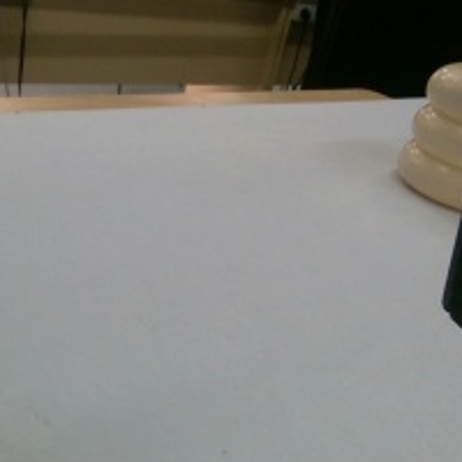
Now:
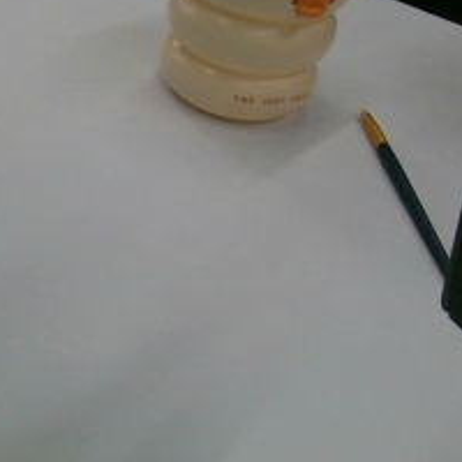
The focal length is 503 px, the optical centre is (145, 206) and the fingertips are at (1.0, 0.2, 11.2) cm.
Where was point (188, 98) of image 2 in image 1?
[420, 188]
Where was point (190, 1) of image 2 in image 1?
[433, 118]
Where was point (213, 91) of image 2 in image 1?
[445, 183]
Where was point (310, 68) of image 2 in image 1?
out of view
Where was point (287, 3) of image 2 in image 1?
out of view
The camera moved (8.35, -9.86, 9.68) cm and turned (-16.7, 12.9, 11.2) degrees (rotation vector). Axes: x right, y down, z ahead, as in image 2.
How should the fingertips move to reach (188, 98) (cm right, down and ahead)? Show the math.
In image 1: (420, 188)
Lens distortion: small
Without the rotation = (420, 188) rotated by (16.7, -12.9, -11.2) degrees = (277, 2)
Parallax in y = 2 - 98 = -96 px
Pixels from centre = 2 - 206 = -204 px
Depth = (focal length * move down - pixels from centre * move ahead) / parallax = (503 * (-9.86) - (-204) * 9.68) / (-96) = (-4959.58 - (-1974.72)) / (-96) = -2984.86 / (-96) = 31.1 cm
Right of the camera = (x - centre x) * depth / focal length = (188 - 145) * 31.1 / 503 = 2.7 cm
Down from the camera = (y - centre y) * depth / focal length = (98 - 206) * 31.1 / 503 = -6.7 cm
From the fingertips = (right, down, depth) - fingertips = (2.7, -6.7, 31.1) - (1.0, 0.2, 11.2) = (1.7, -6.9, 19.9) cm
Between the fingers? no
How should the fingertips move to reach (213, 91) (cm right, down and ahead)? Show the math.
In image 1: (445, 183)
Lens distortion: small
Without the rotation = (445, 183) rotated by (16.7, -12.9, -11.2) degrees = (299, -7)
Parallax in y = -7 - 91 = -98 px
Pixels from centre = -7 - 206 = -213 px
Depth = (focal length * move down - pixels from centre * move ahead) / parallax = (503 * (-9.86) - (-213) * 9.68) / (-98) = (-4959.58 - (-2061.84)) / (-98) = -2897.74 / (-98) = 29.6 cm
Right of the camera = (x - centre x) * depth / focal length = (213 - 145) * 29.6 / 503 = 4.0 cm
Down from the camera = (y - centre y) * depth / focal length = (91 - 206) * 29.6 / 503 = -6.8 cm
From the fingertips = (right, down, depth) - fingertips = (4.0, -6.8, 29.6) - (1.0, 0.2, 11.2) = (3.0, -7.0, 18.4) cm
Between the fingers? no
